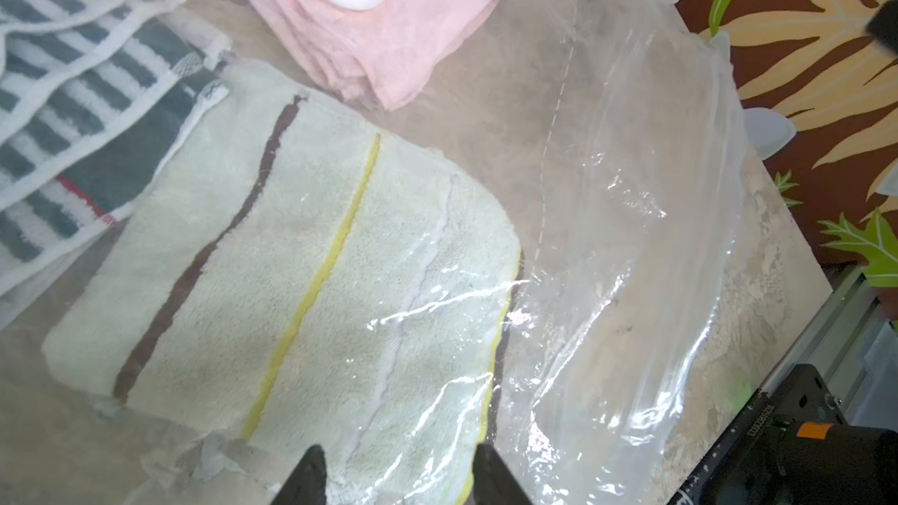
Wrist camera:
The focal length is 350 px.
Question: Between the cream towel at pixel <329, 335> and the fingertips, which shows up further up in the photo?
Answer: the cream towel at pixel <329, 335>

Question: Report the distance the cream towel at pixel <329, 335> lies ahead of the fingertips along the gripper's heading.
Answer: 7cm

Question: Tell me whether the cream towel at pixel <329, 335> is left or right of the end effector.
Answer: left

